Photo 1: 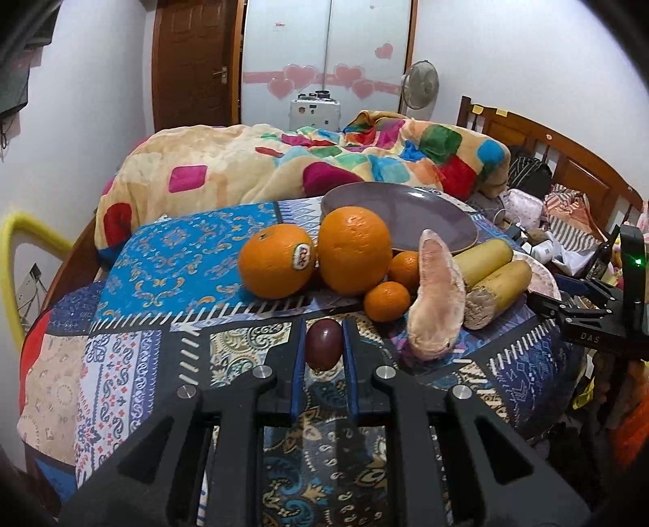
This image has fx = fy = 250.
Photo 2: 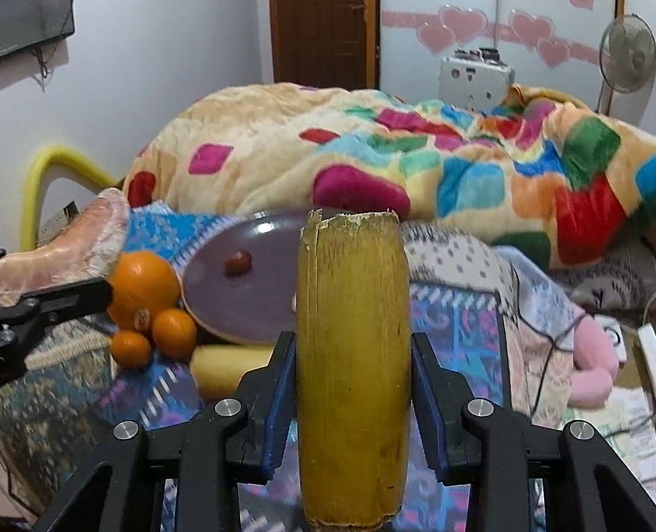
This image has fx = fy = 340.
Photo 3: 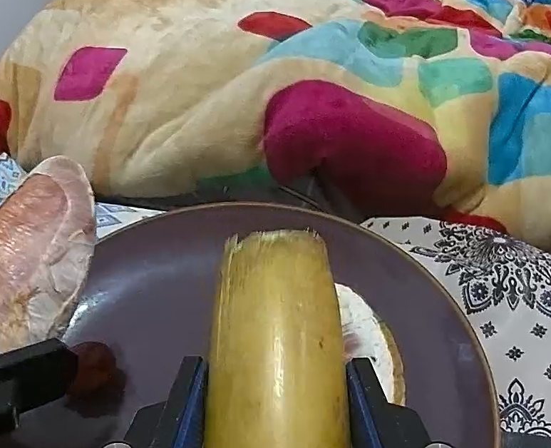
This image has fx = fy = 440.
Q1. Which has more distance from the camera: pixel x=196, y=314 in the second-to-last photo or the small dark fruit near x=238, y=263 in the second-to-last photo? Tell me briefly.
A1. The small dark fruit near x=238, y=263 in the second-to-last photo lies farther out.

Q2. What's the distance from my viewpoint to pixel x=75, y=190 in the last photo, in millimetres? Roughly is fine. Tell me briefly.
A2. 124 mm or so.

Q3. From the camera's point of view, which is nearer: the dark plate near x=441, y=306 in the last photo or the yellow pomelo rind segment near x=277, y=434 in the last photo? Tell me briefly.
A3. The yellow pomelo rind segment, it seems.

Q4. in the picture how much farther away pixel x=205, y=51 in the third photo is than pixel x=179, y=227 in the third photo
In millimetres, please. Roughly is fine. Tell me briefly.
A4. About 245 mm.

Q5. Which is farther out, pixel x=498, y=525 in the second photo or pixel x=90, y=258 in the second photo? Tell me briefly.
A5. Pixel x=90, y=258 in the second photo, I'd say.

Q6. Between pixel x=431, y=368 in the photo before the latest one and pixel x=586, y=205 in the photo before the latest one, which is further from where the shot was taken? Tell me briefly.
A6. That would be pixel x=586, y=205 in the photo before the latest one.

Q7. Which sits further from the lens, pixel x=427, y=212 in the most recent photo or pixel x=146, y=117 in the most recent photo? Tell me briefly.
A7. Pixel x=146, y=117 in the most recent photo sits farther back.

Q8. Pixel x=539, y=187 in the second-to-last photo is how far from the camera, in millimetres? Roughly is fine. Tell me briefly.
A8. Roughly 493 mm.

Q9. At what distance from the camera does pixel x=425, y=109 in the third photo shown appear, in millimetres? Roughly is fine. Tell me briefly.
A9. It's about 374 mm away.

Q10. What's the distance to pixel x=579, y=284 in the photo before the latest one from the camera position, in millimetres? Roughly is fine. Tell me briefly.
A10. Around 481 mm.

